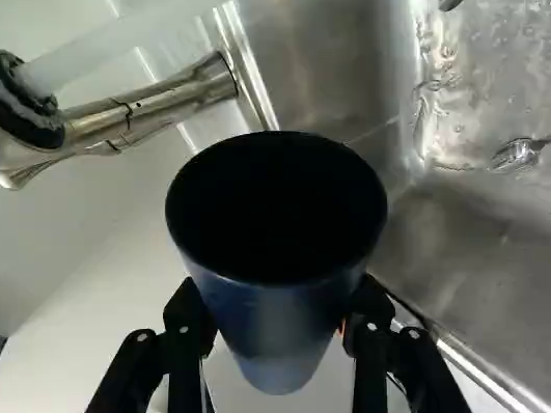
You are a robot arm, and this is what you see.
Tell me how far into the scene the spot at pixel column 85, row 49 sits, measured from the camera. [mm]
97 millimeters
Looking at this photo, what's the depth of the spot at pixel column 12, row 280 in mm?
369 millimeters
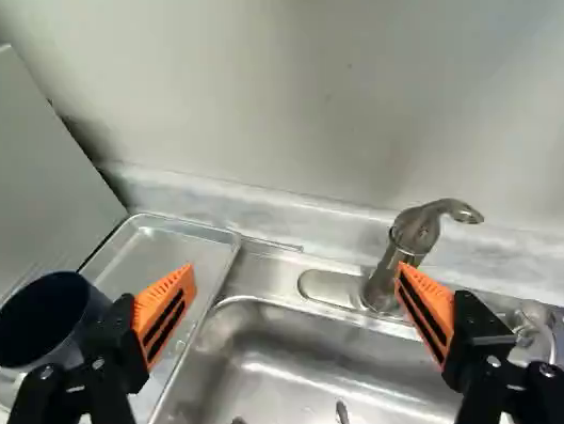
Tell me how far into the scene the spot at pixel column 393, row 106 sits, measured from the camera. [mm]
288 millimeters
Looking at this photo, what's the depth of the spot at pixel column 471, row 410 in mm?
84 millimeters
